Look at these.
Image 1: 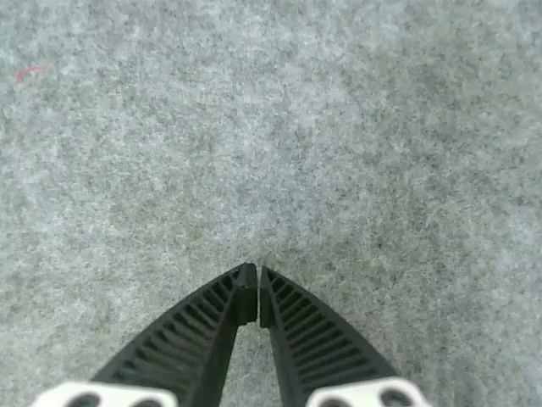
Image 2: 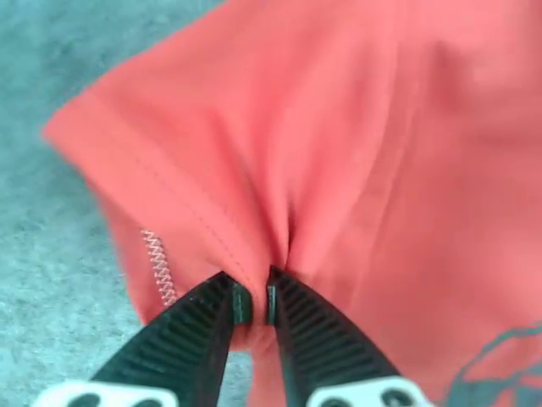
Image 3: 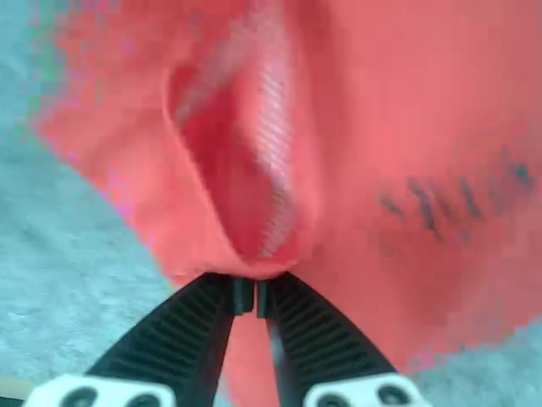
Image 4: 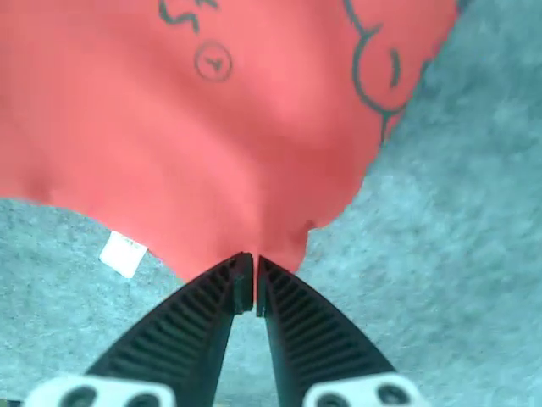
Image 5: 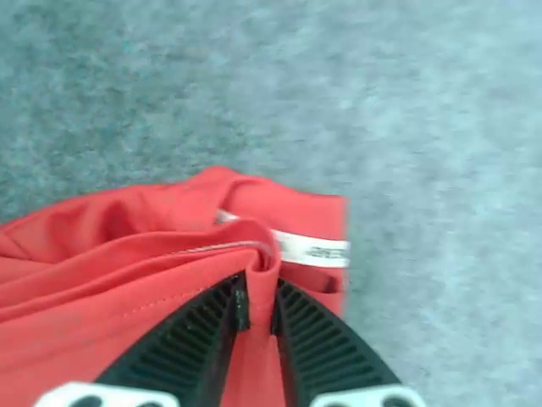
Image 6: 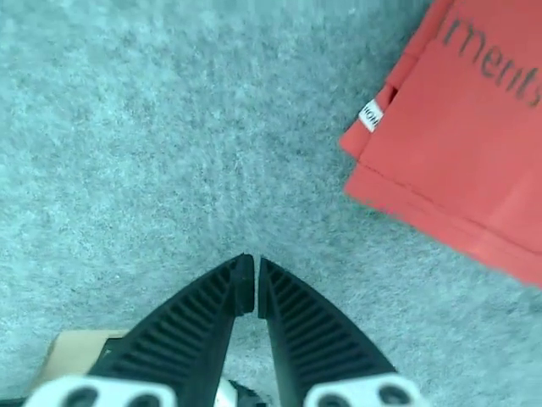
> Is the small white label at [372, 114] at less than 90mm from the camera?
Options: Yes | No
No
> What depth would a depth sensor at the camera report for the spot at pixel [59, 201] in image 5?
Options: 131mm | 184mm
131mm
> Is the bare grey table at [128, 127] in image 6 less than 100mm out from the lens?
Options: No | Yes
No
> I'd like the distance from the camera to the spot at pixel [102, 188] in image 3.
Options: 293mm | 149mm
149mm
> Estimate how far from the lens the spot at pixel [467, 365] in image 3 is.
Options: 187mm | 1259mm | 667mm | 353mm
187mm
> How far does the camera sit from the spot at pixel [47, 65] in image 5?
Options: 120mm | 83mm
120mm
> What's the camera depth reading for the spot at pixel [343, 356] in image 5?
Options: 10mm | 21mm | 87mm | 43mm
87mm
